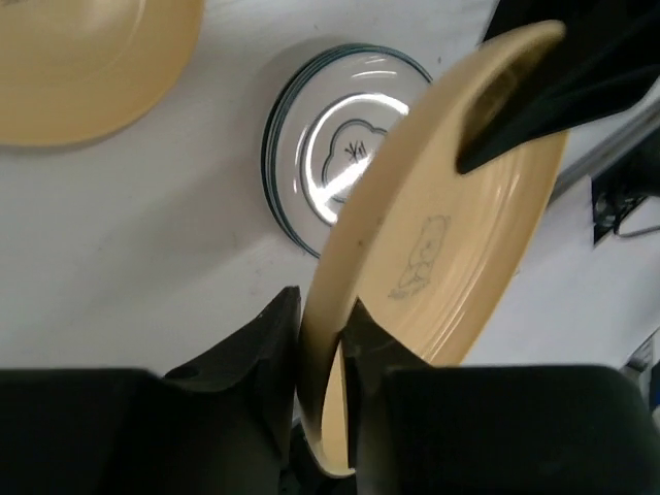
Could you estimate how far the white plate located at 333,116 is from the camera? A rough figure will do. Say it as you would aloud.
thirteen inches

